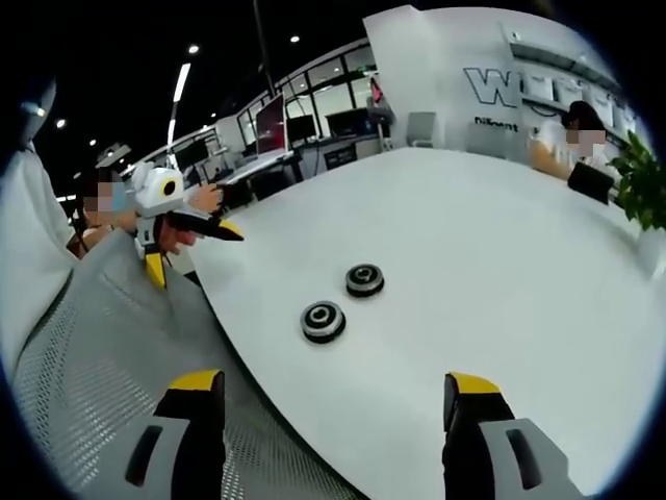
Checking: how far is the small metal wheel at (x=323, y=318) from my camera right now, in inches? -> It's roughly 8.1 in from the lens.
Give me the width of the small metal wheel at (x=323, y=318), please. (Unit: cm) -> Approximately 4.1 cm.
